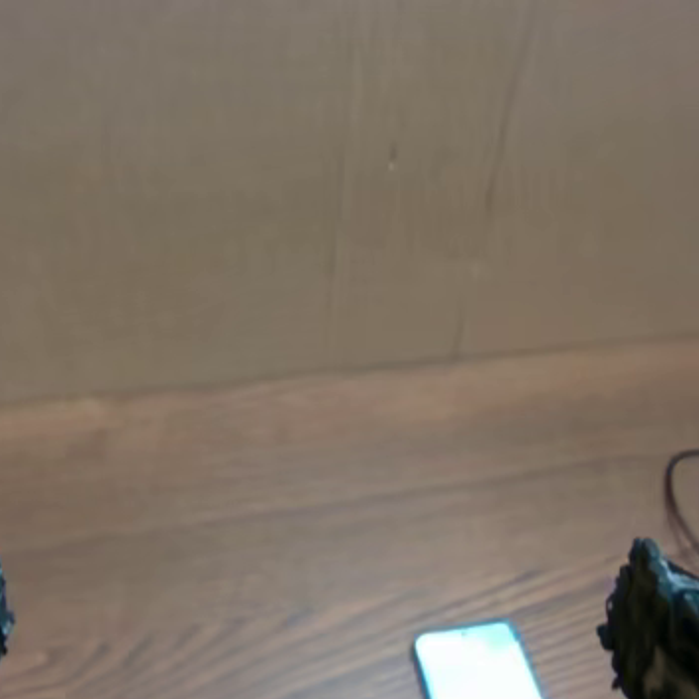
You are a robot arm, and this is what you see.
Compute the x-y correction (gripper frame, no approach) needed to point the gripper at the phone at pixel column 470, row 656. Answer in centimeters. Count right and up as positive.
[10.4, -31.0]
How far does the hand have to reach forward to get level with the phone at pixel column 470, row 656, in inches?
9.4
